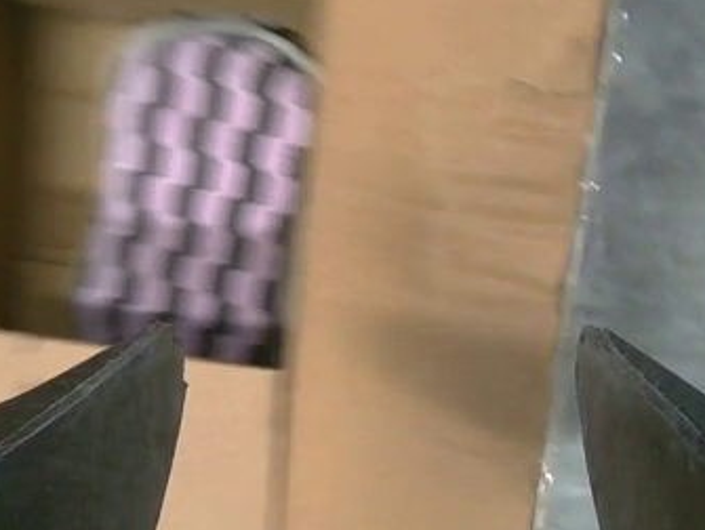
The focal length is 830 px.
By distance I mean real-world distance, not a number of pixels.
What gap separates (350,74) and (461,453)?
9.3cm

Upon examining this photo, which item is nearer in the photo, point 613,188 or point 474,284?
point 474,284

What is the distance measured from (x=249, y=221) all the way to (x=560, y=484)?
0.159 metres

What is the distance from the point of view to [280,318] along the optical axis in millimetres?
308

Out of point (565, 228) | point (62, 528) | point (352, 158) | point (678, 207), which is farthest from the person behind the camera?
point (678, 207)

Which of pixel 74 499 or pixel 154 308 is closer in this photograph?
pixel 74 499

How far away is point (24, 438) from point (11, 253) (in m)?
0.264

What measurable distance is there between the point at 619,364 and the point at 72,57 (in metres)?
0.272

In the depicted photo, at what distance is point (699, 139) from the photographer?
0.290m

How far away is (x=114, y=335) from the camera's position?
0.318m

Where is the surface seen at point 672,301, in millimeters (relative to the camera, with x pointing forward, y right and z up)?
(302, 119, -14)

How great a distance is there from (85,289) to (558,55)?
215mm

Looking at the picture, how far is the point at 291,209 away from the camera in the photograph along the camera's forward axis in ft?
0.990

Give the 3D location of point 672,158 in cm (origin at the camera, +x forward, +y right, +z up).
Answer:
(29.3, 11.6, 3.9)

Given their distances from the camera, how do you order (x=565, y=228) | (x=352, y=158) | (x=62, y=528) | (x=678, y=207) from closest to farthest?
(x=62, y=528) → (x=565, y=228) → (x=352, y=158) → (x=678, y=207)

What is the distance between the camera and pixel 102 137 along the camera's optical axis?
0.331 meters

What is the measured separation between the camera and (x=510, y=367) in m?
0.180

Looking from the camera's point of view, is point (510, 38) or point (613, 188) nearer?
point (510, 38)

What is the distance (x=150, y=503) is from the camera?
0.135m

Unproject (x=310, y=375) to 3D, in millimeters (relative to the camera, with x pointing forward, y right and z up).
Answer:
(218, -11, -29)

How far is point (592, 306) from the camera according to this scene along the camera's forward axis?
309mm

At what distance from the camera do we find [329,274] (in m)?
0.210

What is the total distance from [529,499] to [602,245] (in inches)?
5.78
